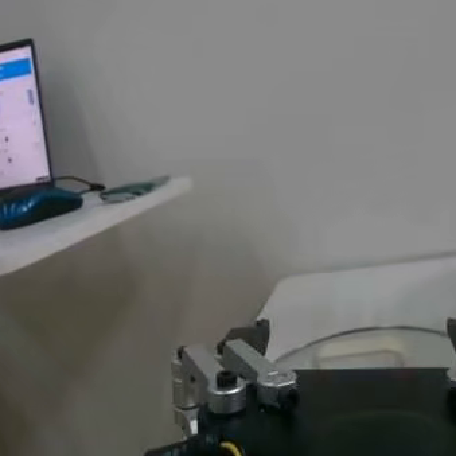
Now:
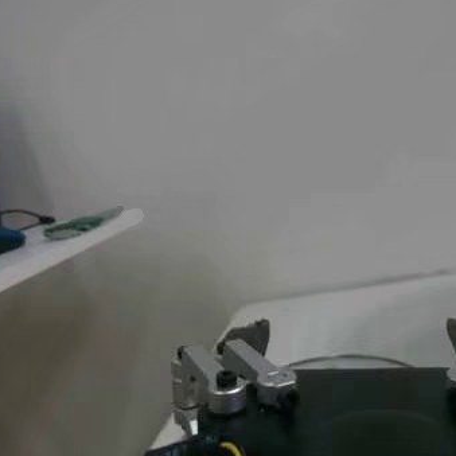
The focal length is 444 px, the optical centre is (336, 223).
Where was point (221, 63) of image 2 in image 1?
[268, 31]
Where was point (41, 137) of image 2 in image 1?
[91, 106]
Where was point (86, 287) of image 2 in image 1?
[133, 254]
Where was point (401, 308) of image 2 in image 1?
[447, 282]
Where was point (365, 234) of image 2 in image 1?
[409, 208]
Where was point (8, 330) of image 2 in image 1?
[60, 294]
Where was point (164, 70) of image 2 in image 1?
[212, 38]
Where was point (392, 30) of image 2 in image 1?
out of view
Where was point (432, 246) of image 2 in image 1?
out of view
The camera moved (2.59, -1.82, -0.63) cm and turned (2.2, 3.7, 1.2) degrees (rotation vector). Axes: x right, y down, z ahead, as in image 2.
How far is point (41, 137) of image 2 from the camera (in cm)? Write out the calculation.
Same point in image 1: (91, 106)
Lens distortion: too large to triangulate
Depth: about 73.9 cm
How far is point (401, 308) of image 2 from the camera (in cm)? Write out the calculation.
Same point in image 1: (447, 282)
Lens distortion: small
Corrected for the turn = (447, 282) rotated by (-2.2, -3.7, -1.2) degrees = (419, 296)
Shift in x = 419 - 401 = 18 px
Pixels from centre = 419 - 336 = 83 px
Depth = (focal length * move right - pixels from centre * move ahead) / shift = (444 * 2.59 - 83 * (-0.63)) / 18 = (1149.96 - (-52.29)) / 18 = 1202.25 / 18 = 66.8 cm
